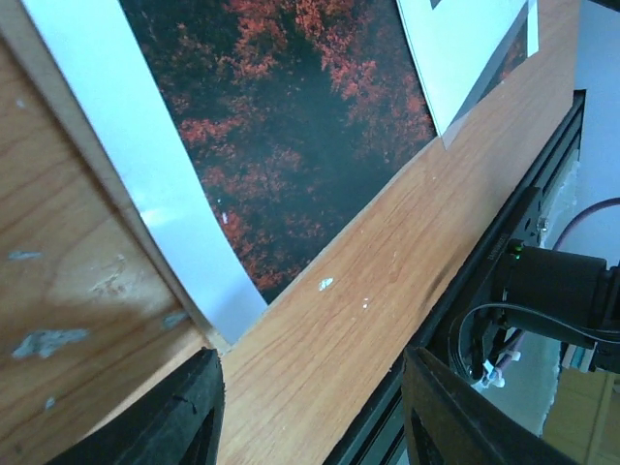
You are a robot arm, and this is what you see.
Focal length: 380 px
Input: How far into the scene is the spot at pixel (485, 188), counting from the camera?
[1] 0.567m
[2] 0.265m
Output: 2
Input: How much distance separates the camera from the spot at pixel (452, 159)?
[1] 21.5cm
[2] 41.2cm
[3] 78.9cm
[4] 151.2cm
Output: 1
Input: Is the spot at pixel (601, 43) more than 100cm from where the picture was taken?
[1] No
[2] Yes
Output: 1
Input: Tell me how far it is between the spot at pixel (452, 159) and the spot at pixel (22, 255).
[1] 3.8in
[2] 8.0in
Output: 2
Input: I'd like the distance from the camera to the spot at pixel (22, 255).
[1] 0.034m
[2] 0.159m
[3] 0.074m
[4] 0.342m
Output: 3
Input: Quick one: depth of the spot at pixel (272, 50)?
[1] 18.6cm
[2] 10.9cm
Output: 2
